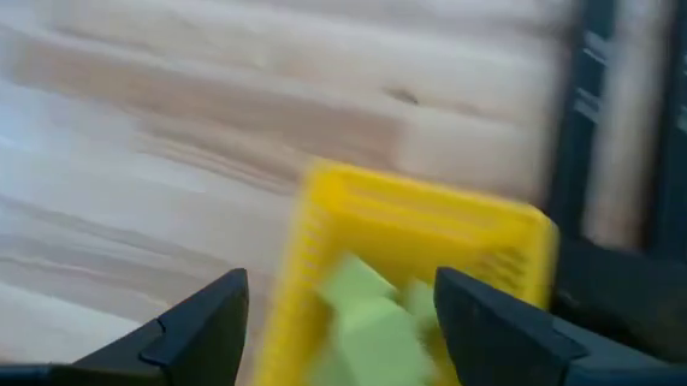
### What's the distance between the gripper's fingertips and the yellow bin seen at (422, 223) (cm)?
about 12.4 cm

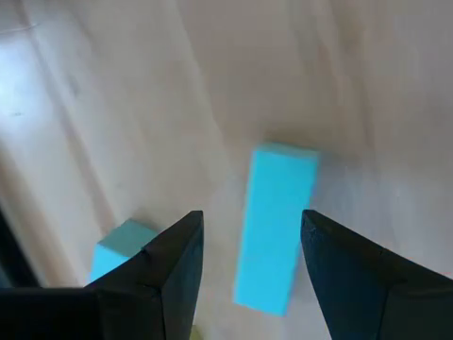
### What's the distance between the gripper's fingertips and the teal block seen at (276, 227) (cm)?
about 3.1 cm

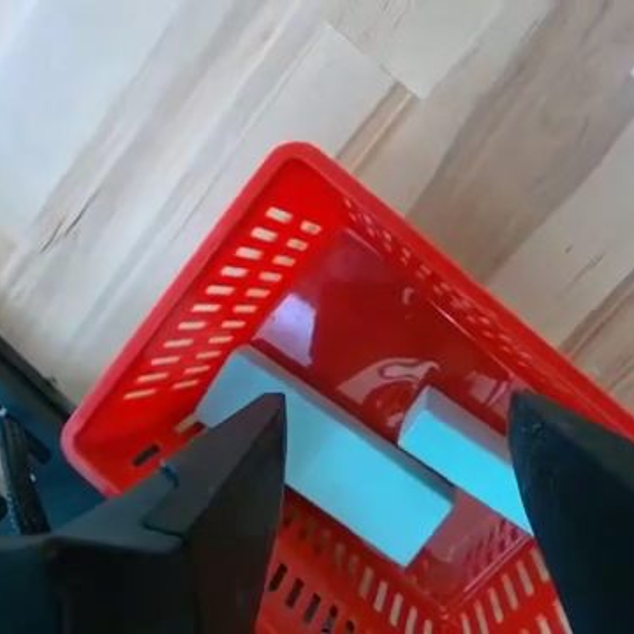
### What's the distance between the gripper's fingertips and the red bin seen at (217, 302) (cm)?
about 8.2 cm

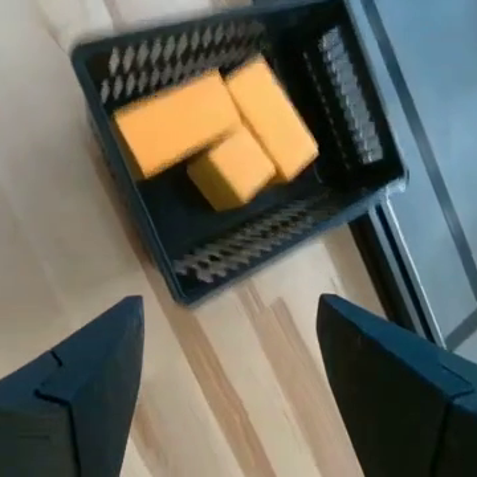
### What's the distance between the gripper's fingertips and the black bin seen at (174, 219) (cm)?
about 12.9 cm

